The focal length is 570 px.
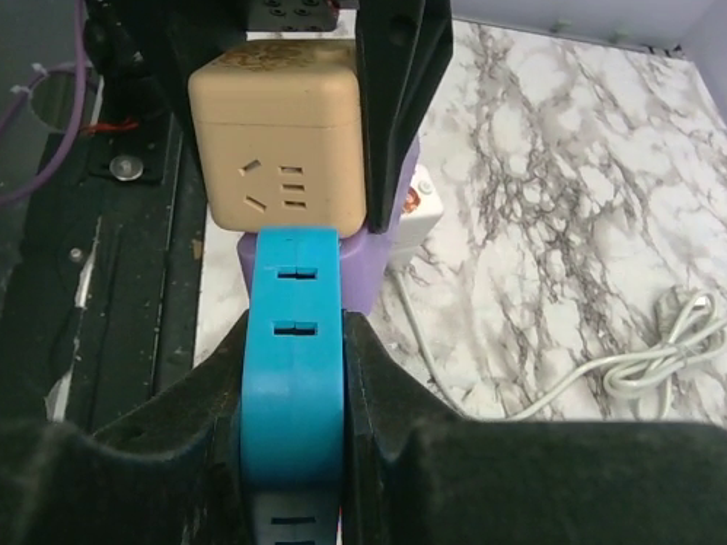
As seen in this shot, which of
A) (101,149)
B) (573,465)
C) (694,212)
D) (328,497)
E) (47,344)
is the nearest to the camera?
(573,465)

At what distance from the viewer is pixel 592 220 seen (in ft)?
2.186

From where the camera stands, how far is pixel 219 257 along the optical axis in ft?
1.722

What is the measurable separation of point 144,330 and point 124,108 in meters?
0.234

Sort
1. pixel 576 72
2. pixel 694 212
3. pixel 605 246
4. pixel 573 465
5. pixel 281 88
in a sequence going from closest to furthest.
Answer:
pixel 573 465
pixel 281 88
pixel 605 246
pixel 694 212
pixel 576 72

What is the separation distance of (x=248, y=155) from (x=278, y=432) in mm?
118

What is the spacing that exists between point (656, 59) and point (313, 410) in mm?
957

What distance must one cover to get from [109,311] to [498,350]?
1.165 ft

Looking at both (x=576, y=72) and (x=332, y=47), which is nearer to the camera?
(x=332, y=47)

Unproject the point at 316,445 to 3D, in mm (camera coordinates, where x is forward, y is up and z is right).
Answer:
(90, -27, -7)

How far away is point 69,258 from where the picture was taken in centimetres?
48.4

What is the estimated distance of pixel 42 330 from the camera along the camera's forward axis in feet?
1.479

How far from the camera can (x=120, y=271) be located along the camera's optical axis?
1.619 feet

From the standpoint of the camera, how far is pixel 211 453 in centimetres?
7.3

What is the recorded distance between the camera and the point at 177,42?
17.8 cm

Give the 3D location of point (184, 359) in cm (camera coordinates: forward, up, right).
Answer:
(48.3, -7.4, -15.3)

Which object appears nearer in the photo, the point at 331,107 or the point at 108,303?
the point at 331,107

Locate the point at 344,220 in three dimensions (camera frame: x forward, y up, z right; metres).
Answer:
(0.195, 0.018, -0.007)

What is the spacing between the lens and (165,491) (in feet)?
0.169

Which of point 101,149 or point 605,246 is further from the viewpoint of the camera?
point 605,246

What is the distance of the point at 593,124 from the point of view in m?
0.751

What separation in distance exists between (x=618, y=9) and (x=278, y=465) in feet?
3.178

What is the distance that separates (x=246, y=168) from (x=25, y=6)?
0.594 m
